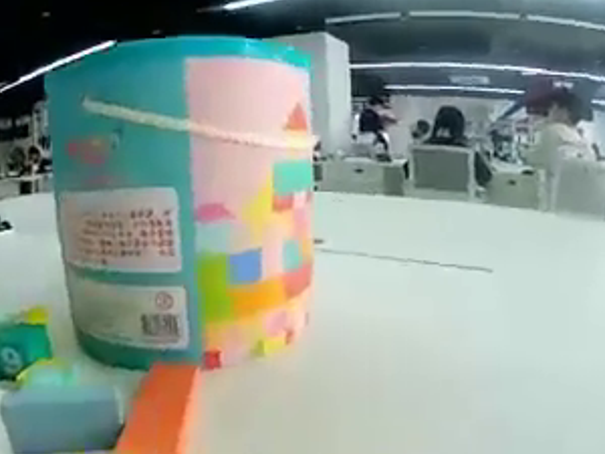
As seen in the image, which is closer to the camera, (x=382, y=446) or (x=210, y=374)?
(x=382, y=446)

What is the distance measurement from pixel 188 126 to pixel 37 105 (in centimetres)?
657.0

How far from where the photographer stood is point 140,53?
0.677 feet

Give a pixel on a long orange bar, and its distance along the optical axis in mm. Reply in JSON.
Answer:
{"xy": [160, 420], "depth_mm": 171}

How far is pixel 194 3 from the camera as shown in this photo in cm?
408.0

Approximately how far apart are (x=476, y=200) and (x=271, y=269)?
274.5 centimetres

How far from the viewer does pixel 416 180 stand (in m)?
2.78

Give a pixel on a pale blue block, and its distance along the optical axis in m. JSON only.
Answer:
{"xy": [63, 414], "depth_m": 0.155}

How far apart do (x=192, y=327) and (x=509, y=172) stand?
312.2cm

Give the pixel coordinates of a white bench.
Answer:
[585,386]

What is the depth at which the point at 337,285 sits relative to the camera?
42.0 cm

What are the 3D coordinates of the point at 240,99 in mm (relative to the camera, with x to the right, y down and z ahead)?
(-32, -72, 230)

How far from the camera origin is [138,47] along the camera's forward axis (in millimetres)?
206

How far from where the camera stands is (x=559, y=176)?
2197 mm

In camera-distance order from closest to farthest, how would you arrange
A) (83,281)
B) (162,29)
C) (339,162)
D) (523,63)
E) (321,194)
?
(83,281)
(321,194)
(339,162)
(162,29)
(523,63)

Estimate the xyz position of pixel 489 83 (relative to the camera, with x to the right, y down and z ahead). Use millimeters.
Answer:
(2970, -2237, 5888)

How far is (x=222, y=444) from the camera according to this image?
182 millimetres

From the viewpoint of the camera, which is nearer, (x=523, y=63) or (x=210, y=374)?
(x=210, y=374)

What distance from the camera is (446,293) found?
400 mm

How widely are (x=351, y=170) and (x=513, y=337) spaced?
305.1cm
